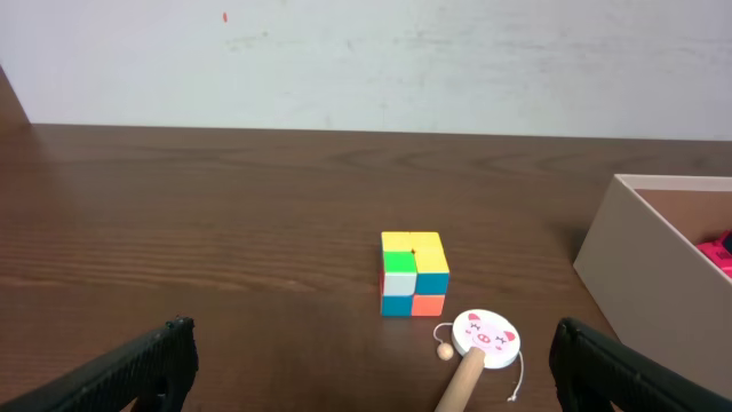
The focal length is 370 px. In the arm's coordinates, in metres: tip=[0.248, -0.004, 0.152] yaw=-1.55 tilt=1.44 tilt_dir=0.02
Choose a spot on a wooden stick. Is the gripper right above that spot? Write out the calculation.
Wooden stick: pixel (459, 390)
Where the gripper would land: below the image
Gap right in the image ≈ 0.065 m
Gap up in the image ≈ 0.075 m
Image right, in the arm's axes = (cos(yaw), sin(yaw)) = (cos(-1.55), sin(-1.55)) = (0.021, -1.000)
Image up, in the arm's axes = (-sin(yaw), cos(yaw)) = (1.000, 0.021)
Move = gap right × image right + gap up × image up = 0.065 × (0.021, -1.000) + 0.075 × (1.000, 0.021) = (0.076, -0.063) m
Target = tip + move = (0.248, -0.004) + (0.076, -0.063) = (0.324, -0.067) m
Length of the move = √(0.076² + (-0.063)²) = 0.099 m
Lined up (within 0.02 m)? 0.099 ≥ 0.02, so no
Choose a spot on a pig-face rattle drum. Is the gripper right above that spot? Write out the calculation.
Pig-face rattle drum: pixel (486, 339)
Where the gripper would land: below the image
Gap right in the image ≈ 0.093 m
Gap up in the image ≈ 0.116 m
Image right, in the arm's axes = (cos(yaw), sin(yaw)) = (cos(-1.55), sin(-1.55)) = (0.021, -1.000)
Image up, in the arm's axes = (-sin(yaw), cos(yaw)) = (1.000, 0.021)
Move = gap right × image right + gap up × image up = 0.093 × (0.021, -1.000) + 0.116 × (1.000, 0.021) = (0.118, -0.091) m
Target = tip + move = (0.248, -0.004) + (0.118, -0.091) = (0.366, -0.095) m
Length of the move = √(0.118² + (-0.091)²) = 0.149 m
Lined up (within 0.02 m)? 0.149 ≥ 0.02, so no
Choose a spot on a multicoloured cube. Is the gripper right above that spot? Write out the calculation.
Multicoloured cube: pixel (415, 272)
Where the gripper would land: below the image
Gap right in the image ≈ 0.039 m
Gap up in the image ≈ 0.144 m
Image right, in the arm's axes = (cos(yaw), sin(yaw)) = (cos(-1.55), sin(-1.55)) = (0.021, -1.000)
Image up, in the arm's axes = (-sin(yaw), cos(yaw)) = (1.000, 0.021)
Move = gap right × image right + gap up × image up = 0.039 × (0.021, -1.000) + 0.144 × (1.000, 0.021) = (0.145, -0.036) m
Target = tip + move = (0.248, -0.004) + (0.145, -0.036) = (0.393, -0.040) m
Length of the move = √(0.145² + (-0.036)²) = 0.149 m
Lined up (within 0.02 m)? 0.149 ≥ 0.02, so no
